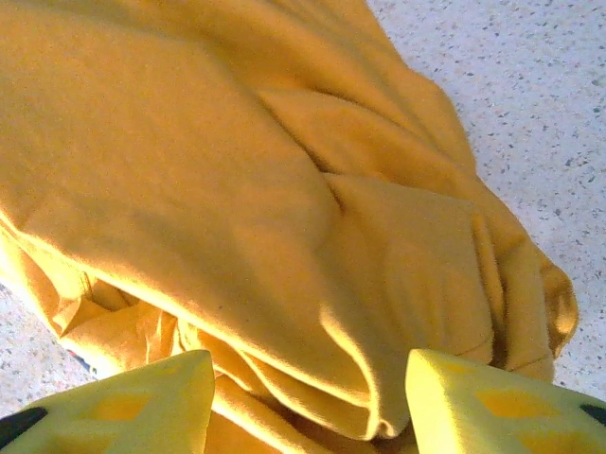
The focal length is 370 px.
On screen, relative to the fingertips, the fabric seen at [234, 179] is higher.
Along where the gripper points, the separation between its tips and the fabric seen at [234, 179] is 11 cm.
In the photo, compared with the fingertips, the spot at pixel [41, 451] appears lower.
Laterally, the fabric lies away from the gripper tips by 4 cm left.
